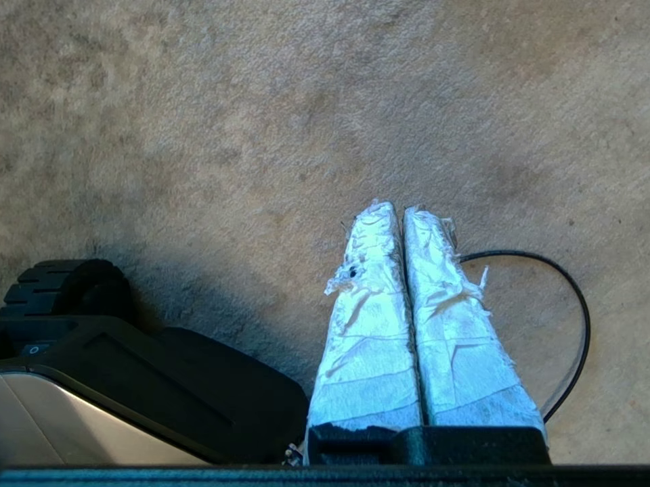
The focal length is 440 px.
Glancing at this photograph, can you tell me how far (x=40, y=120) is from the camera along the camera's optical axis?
0.491m

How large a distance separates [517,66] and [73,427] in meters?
0.475

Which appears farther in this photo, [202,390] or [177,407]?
[202,390]

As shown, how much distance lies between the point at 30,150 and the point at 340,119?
13.47 inches

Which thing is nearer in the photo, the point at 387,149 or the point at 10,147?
the point at 387,149

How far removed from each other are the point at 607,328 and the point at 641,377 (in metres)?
0.089

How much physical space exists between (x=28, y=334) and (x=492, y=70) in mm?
461

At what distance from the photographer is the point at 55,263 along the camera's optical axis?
46.7cm

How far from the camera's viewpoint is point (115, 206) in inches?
20.08

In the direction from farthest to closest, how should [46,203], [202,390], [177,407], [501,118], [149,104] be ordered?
[46,203]
[149,104]
[501,118]
[202,390]
[177,407]

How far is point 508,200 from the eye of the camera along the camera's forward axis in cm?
45.4

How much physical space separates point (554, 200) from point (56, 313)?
50.6 cm

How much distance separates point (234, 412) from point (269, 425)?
0.121 feet

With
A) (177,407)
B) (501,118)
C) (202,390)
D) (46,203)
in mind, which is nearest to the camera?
(177,407)

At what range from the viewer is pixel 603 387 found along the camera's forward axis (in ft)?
1.677

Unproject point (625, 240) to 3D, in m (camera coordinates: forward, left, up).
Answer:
(0.452, -0.331, 0.003)

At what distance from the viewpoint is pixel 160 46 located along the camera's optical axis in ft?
1.483

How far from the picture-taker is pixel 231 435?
0.339m

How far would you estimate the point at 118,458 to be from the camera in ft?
0.989

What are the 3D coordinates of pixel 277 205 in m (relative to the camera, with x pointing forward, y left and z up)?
(0.486, 0.050, 0.041)

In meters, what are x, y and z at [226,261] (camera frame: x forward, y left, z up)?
(0.513, 0.112, -0.021)

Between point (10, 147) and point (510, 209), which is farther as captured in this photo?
point (10, 147)

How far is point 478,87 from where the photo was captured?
1.393 feet
